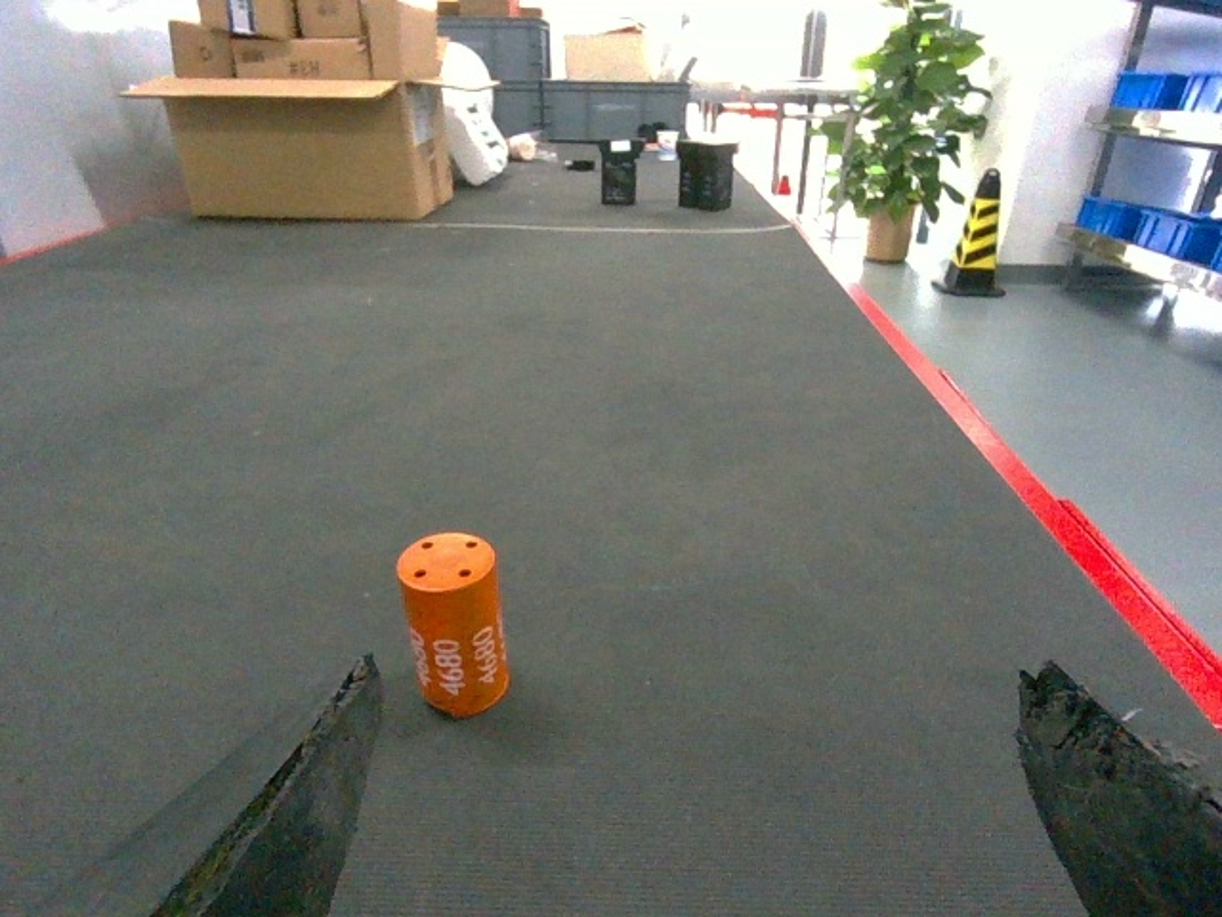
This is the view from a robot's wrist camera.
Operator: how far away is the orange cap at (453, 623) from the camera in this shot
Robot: Around 34.1 cm
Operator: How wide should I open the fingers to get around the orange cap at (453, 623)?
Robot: Around 4.3 cm
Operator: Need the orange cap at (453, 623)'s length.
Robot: Around 8.9 cm
